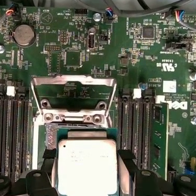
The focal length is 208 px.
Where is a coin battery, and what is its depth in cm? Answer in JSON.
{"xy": [23, 35], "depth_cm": 19.9}
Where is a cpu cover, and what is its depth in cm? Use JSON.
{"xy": [74, 79], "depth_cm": 19.7}
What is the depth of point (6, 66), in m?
0.20
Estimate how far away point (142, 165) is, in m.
0.20
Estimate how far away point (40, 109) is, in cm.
19.3
